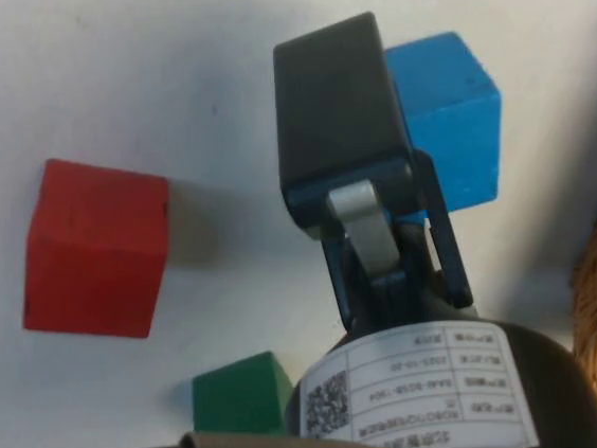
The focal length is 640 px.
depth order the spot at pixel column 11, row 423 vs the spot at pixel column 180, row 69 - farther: the spot at pixel column 11, row 423
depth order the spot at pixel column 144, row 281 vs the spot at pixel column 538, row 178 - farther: the spot at pixel column 538, row 178
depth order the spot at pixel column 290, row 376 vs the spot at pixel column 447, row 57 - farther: the spot at pixel column 290, row 376
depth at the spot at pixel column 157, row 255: 24.5 centimeters
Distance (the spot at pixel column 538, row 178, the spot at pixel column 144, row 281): 19.2 centimeters
